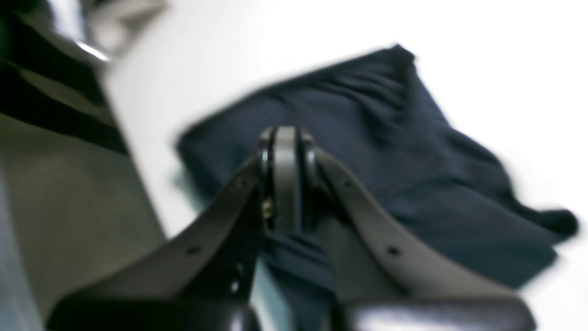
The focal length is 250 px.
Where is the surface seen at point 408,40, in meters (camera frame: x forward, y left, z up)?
(0.209, -0.095, 0.105)

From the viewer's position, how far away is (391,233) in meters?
0.06

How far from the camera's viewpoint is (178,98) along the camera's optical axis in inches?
8.94

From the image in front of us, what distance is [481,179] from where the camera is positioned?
0.19 metres

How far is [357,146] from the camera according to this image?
0.647 ft

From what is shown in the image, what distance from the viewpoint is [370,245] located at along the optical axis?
0.192 ft

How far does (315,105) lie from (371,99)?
1.74 inches

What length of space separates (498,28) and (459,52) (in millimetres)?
37

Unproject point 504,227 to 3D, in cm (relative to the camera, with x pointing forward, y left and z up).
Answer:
(17.5, -14.7, -4.3)

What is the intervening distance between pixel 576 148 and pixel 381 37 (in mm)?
173

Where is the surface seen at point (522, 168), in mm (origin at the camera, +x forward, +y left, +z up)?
(190, -173, -2)

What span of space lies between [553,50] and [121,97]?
1.223ft

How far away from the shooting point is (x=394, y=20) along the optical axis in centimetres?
21.3

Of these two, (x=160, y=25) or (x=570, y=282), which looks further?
(x=160, y=25)

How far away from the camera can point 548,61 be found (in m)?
0.20

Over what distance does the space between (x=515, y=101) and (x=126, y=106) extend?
1.091 ft

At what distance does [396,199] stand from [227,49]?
19.4 cm

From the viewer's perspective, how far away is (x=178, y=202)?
0.21 meters

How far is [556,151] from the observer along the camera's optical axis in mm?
190
